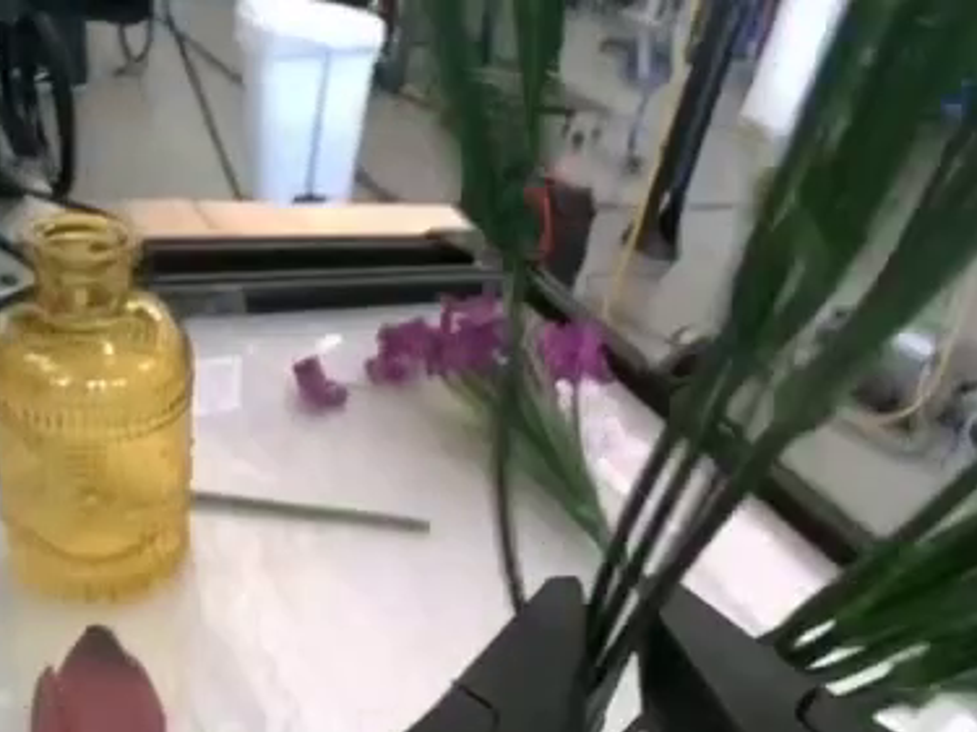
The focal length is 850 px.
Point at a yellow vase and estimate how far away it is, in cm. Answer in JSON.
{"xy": [82, 350], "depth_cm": 25.8}
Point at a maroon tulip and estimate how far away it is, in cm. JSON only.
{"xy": [97, 712], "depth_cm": 23.6}
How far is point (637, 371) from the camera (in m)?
0.534
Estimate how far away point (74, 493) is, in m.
0.278
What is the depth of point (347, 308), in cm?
53.5
